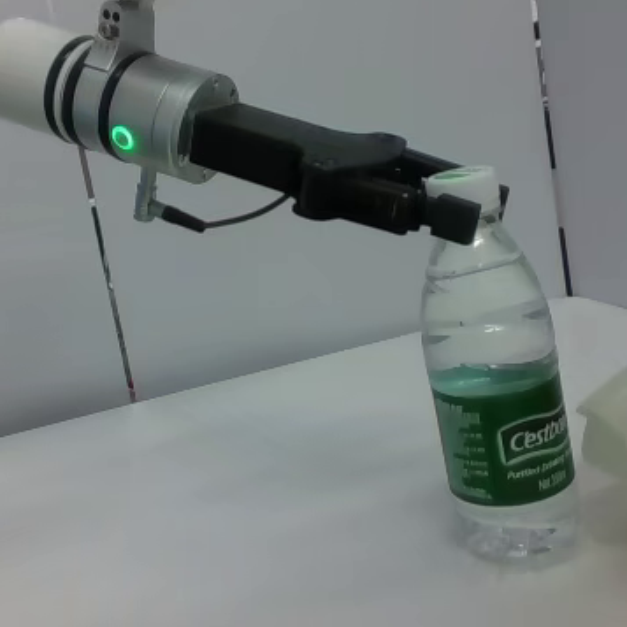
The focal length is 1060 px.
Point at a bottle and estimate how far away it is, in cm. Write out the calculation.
Position in the image: (485, 309)
Endpoints: (460, 168), (525, 563)
Size in pixels = √((525 - 460)² + (563 - 168)²) = 400 px
Actual size ≈ 18.7 cm
Distance = focal length × actual size / size in pixels = 1060 × 18.7 / 400 = 49.6 cm
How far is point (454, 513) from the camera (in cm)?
57.6
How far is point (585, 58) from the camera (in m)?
0.891
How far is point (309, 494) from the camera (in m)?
0.635
